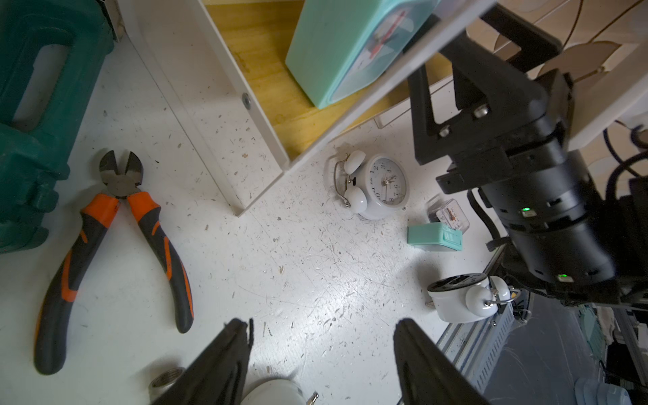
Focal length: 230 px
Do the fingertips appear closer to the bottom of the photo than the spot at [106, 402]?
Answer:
No.
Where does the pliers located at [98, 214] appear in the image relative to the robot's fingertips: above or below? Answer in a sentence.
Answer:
The pliers located at [98, 214] appears above the robot's fingertips in the image.
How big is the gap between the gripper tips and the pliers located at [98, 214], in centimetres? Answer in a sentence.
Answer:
From the fingertips, the distance to the pliers located at [98, 214] comes to 19.7 centimetres.
